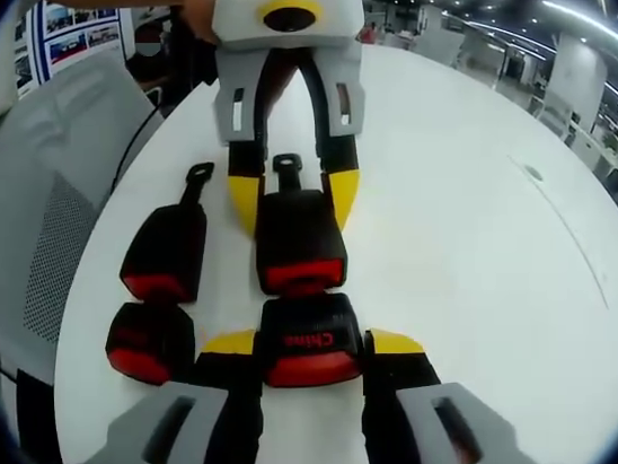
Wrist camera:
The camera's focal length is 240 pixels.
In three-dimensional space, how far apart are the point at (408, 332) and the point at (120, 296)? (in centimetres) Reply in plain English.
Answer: About 21.5cm.
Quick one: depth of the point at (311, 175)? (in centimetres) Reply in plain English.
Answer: Depth: 23.5cm.
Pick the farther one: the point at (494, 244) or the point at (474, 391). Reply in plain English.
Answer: It would be the point at (494, 244).
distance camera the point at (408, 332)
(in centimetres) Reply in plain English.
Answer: 13.6cm, roughly.
